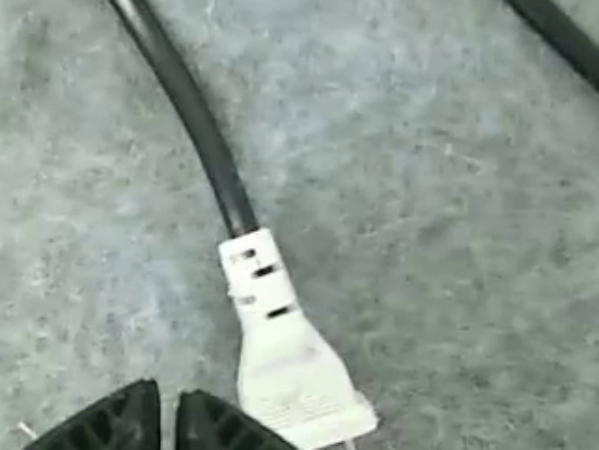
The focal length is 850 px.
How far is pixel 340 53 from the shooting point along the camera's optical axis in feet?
0.537

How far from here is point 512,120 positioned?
0.561ft

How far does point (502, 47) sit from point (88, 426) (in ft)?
0.352

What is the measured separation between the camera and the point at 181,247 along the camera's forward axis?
0.523 ft

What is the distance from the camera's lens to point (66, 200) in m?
0.155

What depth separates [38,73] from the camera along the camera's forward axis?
0.154m

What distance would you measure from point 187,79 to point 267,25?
0.064 feet

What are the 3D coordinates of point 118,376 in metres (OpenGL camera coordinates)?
(-0.035, -0.029, -0.159)

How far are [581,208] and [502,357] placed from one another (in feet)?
0.108

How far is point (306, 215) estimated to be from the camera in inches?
6.45

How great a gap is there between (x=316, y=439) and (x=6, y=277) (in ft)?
0.212

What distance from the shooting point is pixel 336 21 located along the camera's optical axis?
163 millimetres

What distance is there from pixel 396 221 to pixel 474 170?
0.059 feet

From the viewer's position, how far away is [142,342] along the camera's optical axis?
15.9 centimetres

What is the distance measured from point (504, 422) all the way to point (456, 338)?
0.020 m

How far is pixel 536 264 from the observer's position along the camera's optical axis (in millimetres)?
173

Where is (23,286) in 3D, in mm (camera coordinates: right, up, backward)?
(-52, -12, -155)

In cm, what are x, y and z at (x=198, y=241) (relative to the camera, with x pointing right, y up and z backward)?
(-1.9, -0.3, -16.0)
